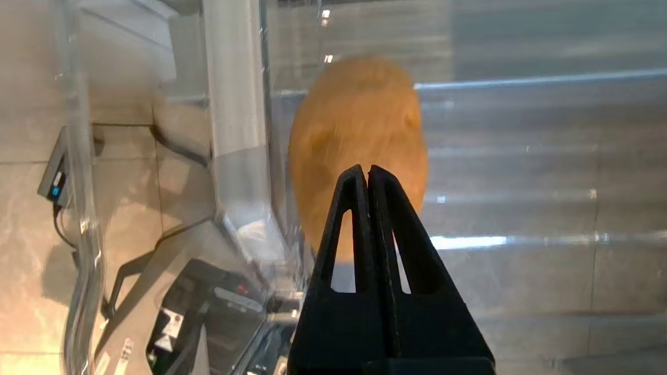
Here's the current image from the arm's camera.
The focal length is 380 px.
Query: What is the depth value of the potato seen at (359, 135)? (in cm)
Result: 14.9 cm
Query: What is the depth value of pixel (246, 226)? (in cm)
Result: 18.4 cm
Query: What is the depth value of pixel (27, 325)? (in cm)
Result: 130.4 cm
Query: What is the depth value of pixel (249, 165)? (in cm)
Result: 18.1 cm
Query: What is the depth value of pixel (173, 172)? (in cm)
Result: 116.2 cm
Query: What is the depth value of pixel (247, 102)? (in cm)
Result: 17.7 cm
